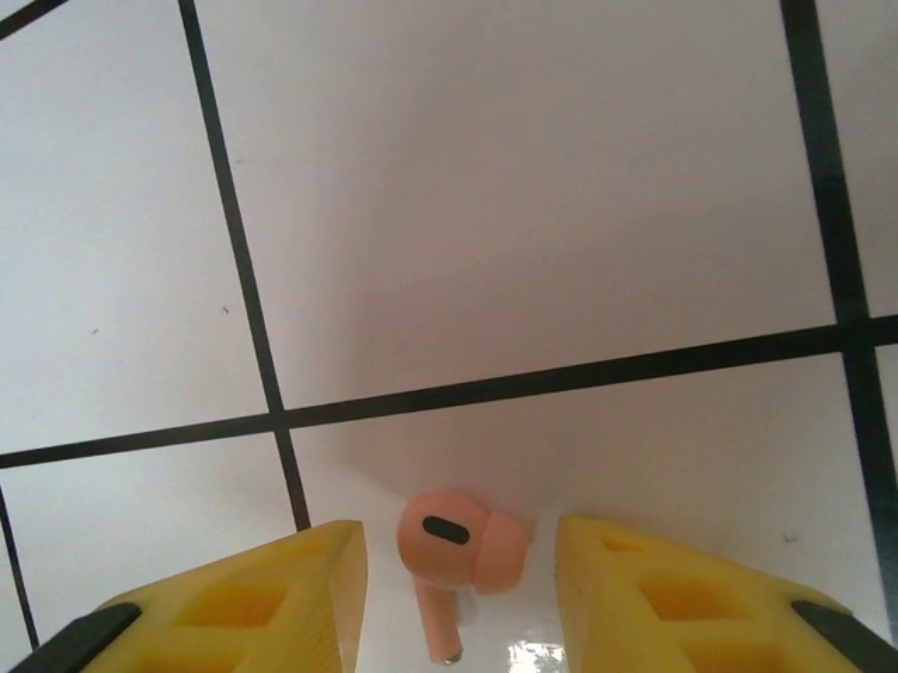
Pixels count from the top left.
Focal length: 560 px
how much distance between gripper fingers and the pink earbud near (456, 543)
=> 0.4 cm
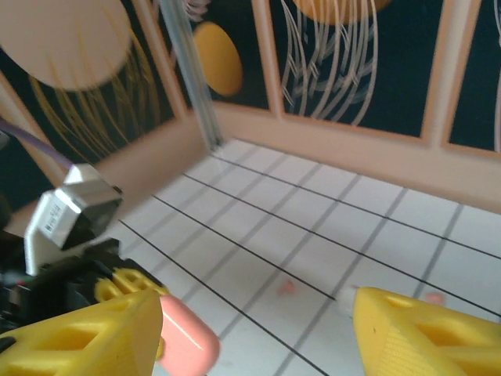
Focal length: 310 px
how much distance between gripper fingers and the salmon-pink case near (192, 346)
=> 13.2 cm
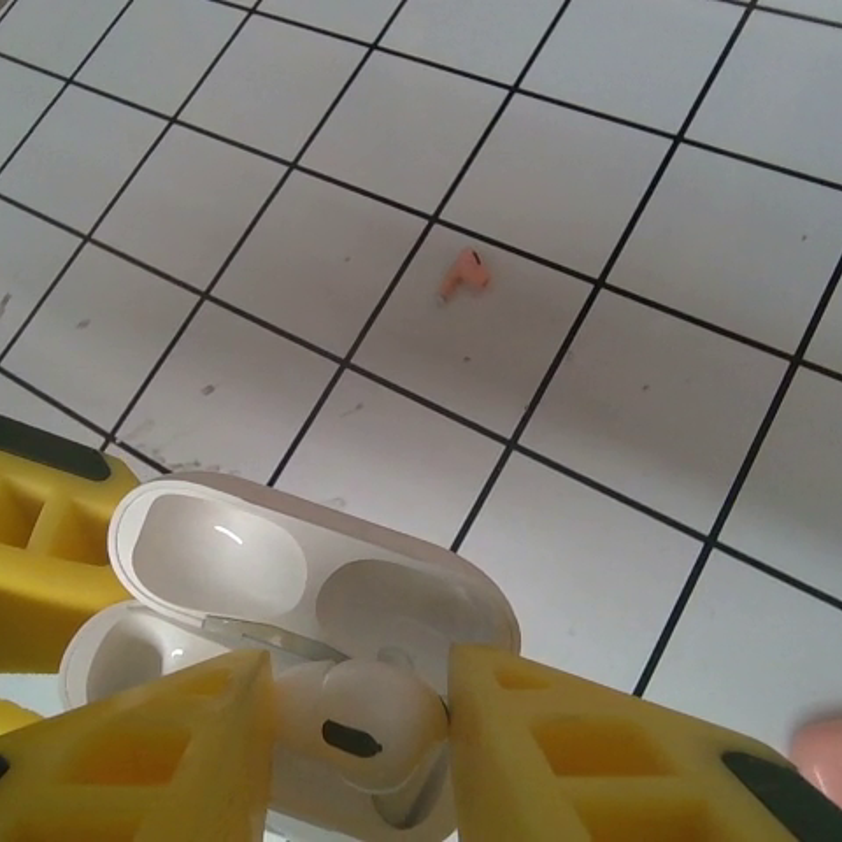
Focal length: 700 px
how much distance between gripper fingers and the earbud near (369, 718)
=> 0.6 cm
